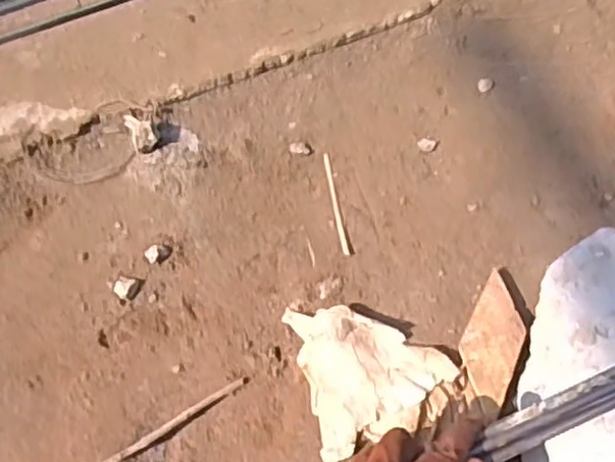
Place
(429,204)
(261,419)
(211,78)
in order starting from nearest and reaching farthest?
(261,419)
(429,204)
(211,78)

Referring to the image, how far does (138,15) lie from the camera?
0.71 meters

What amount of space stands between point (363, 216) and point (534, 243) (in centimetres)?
15.1

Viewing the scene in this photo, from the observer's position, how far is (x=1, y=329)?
0.58m

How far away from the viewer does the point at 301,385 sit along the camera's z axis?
0.55 meters

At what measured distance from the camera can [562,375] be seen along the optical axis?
488 millimetres

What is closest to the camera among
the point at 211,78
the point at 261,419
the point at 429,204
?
the point at 261,419

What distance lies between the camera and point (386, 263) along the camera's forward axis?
58.7cm

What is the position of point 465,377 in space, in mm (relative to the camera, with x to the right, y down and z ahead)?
(123, 114, 535)

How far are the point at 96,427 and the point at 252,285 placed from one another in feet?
0.54

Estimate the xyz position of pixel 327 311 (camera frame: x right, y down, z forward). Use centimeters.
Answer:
(1.7, 6.5, 55.5)

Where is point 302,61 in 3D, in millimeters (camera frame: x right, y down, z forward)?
(-5, -172, 690)

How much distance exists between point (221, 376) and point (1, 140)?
1.041 feet

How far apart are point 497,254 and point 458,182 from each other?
7.7cm

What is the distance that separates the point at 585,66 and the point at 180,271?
1.453 ft

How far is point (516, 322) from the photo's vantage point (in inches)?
21.20

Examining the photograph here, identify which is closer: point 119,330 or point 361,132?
point 119,330

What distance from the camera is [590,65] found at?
671 millimetres

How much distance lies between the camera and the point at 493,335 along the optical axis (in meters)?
0.54

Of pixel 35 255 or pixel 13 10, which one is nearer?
pixel 35 255

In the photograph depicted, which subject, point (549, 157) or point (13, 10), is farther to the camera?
point (13, 10)

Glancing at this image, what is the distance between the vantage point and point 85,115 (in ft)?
2.19

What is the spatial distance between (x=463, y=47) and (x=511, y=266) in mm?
245
